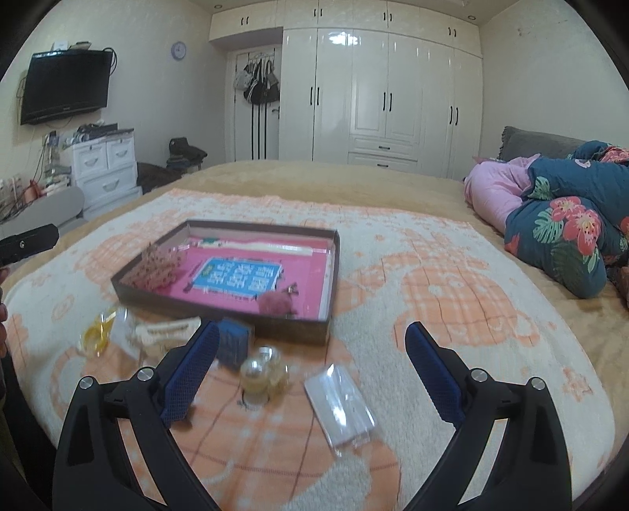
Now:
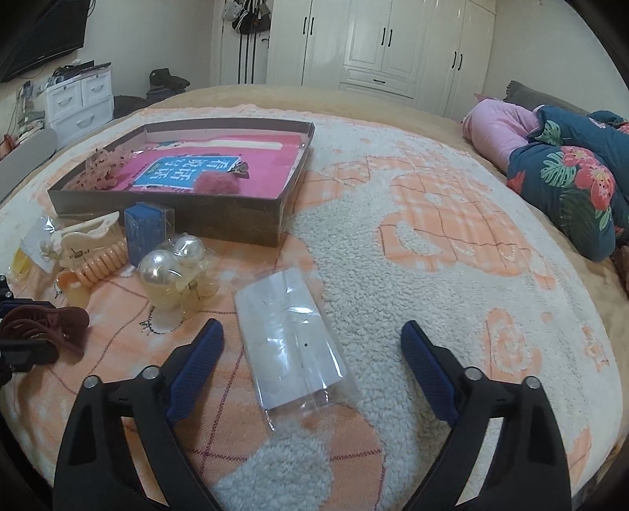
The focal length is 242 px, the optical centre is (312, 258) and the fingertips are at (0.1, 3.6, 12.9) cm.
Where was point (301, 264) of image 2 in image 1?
[343, 359]
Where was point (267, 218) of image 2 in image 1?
[319, 331]
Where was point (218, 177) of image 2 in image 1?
[278, 298]
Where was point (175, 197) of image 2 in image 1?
[253, 316]
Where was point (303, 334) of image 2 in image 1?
[351, 404]
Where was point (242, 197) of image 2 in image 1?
[302, 319]
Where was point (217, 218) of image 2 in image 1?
[282, 329]
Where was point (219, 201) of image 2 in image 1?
[286, 321]
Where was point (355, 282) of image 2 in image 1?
[378, 369]
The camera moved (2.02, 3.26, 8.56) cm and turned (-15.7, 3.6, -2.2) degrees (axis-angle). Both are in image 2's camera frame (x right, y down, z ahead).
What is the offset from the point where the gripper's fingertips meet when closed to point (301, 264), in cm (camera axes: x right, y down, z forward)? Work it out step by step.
Same point in image 1: (343, 359)
Lens distortion: too large to triangulate
Depth ≈ 15.9 cm
Right of the camera = (x - centre x) × depth / focal length = (301 - 312) × 15.9 / 242 = -0.7 cm
Down from the camera = (y - centre y) × depth / focal length = (264 - 258) × 15.9 / 242 = 0.4 cm
From the fingertips = (right, down, depth) - fingertips = (-0.7, 0.4, 15.9) - (0.1, 3.6, 12.9) = (-0.8, -3.2, 3.0) cm
If I closed now, would that point be between the fingertips? no
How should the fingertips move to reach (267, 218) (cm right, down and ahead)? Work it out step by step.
Same point in image 1: (319, 331)
Lens distortion: small
Corrected for the turn = (319, 331) rotated by (15.7, -3.6, 2.2) degrees = (302, 263)
Shift in y = 263 - 218 = 45 px
Pixels from centre = 263 - 258 = 5 px
Depth = (focal length × move down - pixels from centre × move ahead) / shift = (242 × 3.26 - 5 × 8.56) / 45 = (788.92 - 42.8) / 45 = 746.12 / 45 = 16.6 cm
Right of the camera = (x - centre x) × depth / focal length = (267 - 312) × 16.6 / 242 = -3.1 cm
Down from the camera = (y - centre y) × depth / focal length = (218 - 258) × 16.6 / 242 = -2.7 cm
From the fingertips = (right, down, depth) - fingertips = (-3.1, -2.7, 16.6) - (0.1, 3.6, 12.9) = (-3.2, -6.3, 3.7) cm
If I closed now, would that point be between the fingertips? no
